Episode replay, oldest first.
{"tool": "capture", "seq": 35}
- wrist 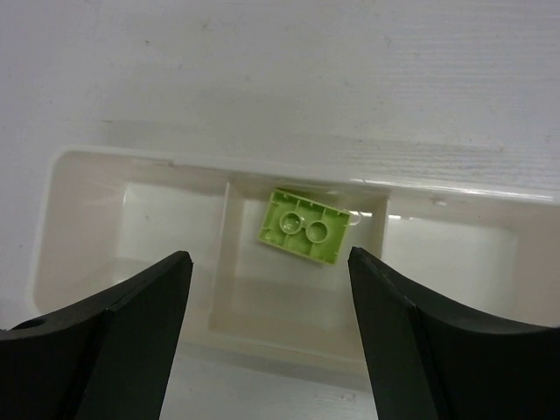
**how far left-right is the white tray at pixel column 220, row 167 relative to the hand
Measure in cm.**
2.5 to the left

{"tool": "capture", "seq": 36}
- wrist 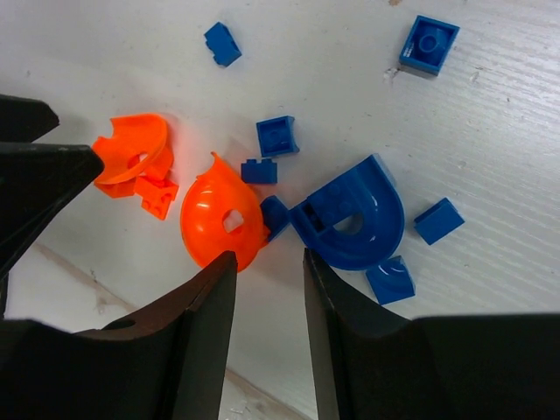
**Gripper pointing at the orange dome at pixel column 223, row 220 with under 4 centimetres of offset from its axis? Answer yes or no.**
yes

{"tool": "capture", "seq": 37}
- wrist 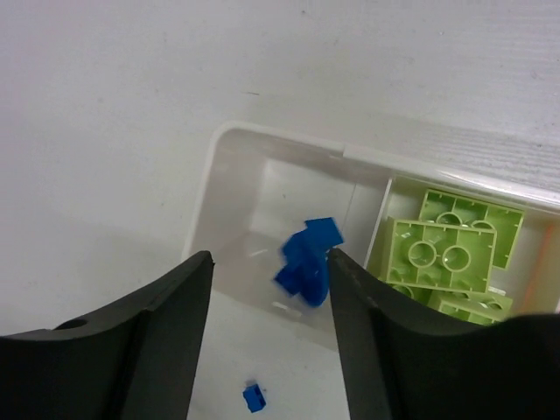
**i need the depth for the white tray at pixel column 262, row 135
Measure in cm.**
18.8

